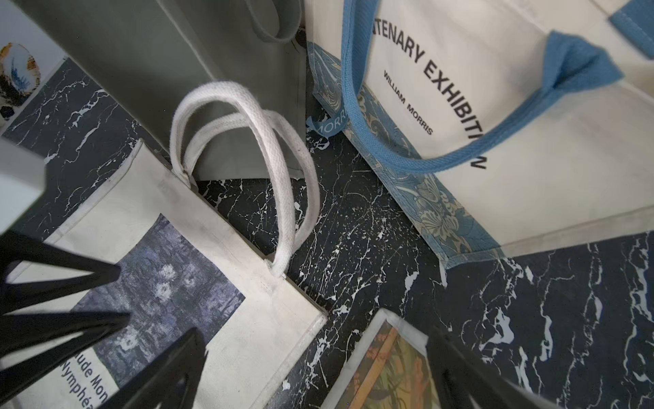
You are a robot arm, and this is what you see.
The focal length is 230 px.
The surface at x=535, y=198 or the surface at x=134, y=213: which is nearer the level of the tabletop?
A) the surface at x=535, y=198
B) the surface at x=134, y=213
B) the surface at x=134, y=213

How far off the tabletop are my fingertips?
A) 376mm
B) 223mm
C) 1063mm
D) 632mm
B) 223mm

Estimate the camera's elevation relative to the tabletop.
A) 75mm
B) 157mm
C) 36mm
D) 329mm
D) 329mm

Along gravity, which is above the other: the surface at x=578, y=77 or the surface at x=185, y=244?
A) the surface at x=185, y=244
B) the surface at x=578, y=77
B) the surface at x=578, y=77

